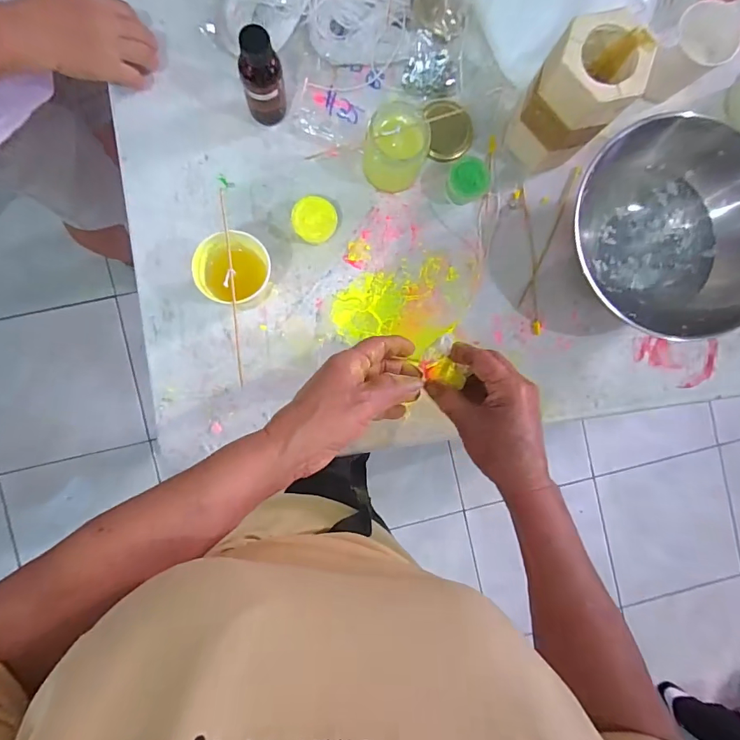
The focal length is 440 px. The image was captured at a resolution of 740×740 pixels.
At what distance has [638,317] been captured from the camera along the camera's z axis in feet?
1.727

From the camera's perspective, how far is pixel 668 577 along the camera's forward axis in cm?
135.7

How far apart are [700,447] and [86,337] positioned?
1784 millimetres

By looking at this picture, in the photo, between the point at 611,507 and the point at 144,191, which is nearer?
the point at 144,191

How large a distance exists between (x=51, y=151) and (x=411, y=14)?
48.2 cm

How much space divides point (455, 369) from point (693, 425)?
4.069 feet

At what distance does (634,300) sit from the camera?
1.751 ft

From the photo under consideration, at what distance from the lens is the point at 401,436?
0.534 m

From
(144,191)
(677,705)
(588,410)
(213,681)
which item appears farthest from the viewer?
(677,705)

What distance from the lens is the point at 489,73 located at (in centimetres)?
53.8

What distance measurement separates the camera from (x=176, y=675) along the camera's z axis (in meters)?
0.179

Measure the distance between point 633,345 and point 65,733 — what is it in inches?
24.35

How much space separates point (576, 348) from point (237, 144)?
0.481 m

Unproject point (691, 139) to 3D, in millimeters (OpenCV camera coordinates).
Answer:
(366, -262, 495)

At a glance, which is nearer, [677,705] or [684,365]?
[684,365]

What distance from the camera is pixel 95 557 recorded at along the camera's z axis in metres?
0.258

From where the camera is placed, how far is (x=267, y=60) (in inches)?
16.89

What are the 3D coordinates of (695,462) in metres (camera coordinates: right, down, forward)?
(0.979, 0.276, 1.309)

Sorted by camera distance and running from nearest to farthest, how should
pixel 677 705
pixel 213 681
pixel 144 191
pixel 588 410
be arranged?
pixel 213 681, pixel 144 191, pixel 588 410, pixel 677 705

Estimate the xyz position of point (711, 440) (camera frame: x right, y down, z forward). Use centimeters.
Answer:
(100.6, 20.6, 128.2)

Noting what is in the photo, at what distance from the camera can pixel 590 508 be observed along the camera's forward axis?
4.195 feet

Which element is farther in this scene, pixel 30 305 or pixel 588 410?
pixel 30 305

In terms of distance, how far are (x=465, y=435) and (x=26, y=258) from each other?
4.602 feet
